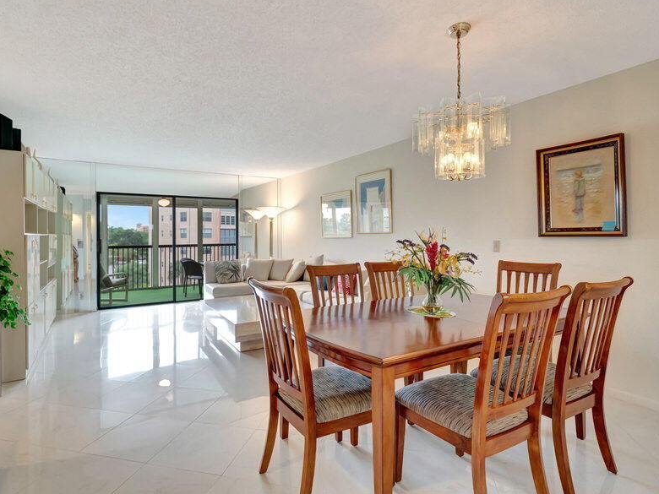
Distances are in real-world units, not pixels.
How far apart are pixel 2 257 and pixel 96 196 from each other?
3.33 metres

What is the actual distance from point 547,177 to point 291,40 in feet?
7.55

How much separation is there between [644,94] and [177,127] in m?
4.00

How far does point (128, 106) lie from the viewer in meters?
3.29

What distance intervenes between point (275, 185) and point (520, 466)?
6137 mm

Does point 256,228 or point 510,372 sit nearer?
point 510,372

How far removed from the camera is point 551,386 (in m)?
1.82

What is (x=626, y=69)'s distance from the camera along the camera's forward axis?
8.77 ft

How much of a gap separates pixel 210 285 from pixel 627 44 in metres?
5.42

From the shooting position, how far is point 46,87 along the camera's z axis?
285cm

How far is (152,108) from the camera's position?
132 inches

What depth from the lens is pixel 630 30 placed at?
86.0 inches

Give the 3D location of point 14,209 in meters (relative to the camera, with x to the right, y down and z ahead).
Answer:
(-2.53, -0.30, 2.98)

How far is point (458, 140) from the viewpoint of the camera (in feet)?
7.50

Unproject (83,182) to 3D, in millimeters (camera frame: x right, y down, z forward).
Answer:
(-3855, -1006, 5796)

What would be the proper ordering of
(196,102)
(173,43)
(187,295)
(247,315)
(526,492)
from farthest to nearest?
1. (187,295)
2. (247,315)
3. (196,102)
4. (173,43)
5. (526,492)

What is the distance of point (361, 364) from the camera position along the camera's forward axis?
1.49 meters

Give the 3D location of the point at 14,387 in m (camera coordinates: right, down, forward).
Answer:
(-2.44, 1.09, 2.91)

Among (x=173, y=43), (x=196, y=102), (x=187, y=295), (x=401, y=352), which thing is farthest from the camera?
(x=187, y=295)

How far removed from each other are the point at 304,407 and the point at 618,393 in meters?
2.57

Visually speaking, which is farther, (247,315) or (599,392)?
(247,315)

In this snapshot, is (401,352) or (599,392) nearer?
(401,352)

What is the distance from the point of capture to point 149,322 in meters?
5.06
